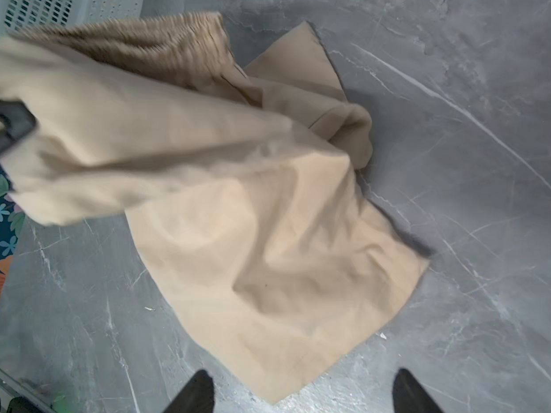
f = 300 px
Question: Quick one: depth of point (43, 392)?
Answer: Roughly 18.3 inches.

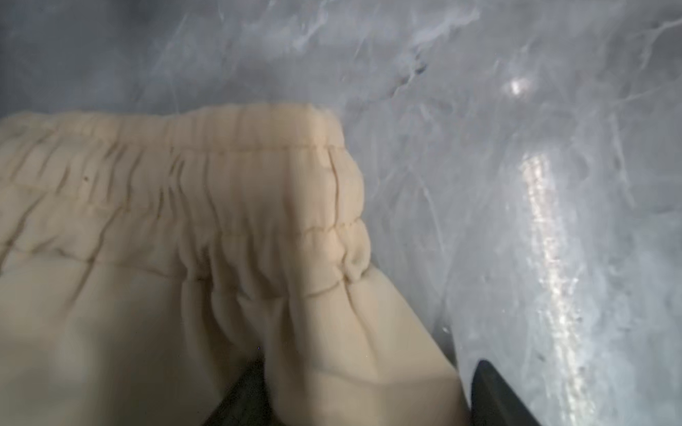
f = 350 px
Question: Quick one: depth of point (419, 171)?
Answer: Roughly 4.3 inches.

